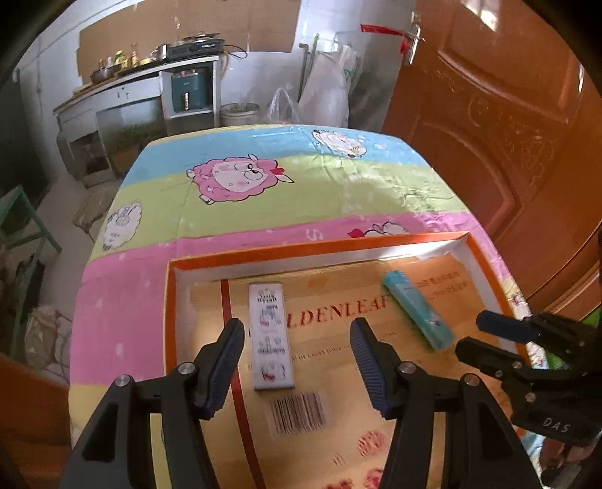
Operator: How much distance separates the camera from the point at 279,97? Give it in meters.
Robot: The camera is separated from the point at 279,97 by 0.888 m.
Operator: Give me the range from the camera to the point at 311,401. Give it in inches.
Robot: The depth of the point at 311,401 is 5.1 in.
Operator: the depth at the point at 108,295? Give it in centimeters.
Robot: The point at 108,295 lies at roughly 15.2 cm from the camera.
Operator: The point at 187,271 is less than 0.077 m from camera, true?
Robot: no
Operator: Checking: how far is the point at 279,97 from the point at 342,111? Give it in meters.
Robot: The straight-line distance between the point at 279,97 and the point at 342,111 is 0.370 m.
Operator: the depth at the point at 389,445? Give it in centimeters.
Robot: Relative to the camera, the point at 389,445 sits at a depth of 11.4 cm.
